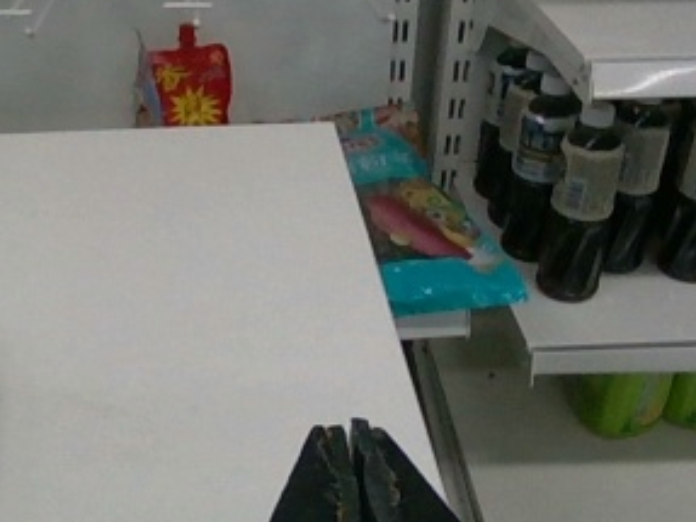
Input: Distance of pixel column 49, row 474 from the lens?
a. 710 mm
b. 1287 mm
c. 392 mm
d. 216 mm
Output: c
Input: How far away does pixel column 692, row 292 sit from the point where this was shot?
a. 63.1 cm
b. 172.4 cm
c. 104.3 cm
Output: c
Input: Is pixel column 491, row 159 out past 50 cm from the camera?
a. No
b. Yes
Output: b
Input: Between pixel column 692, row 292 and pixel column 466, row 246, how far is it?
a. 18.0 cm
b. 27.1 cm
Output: b
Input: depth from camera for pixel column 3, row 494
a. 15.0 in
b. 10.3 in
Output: a
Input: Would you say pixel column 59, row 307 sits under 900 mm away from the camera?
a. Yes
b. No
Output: a
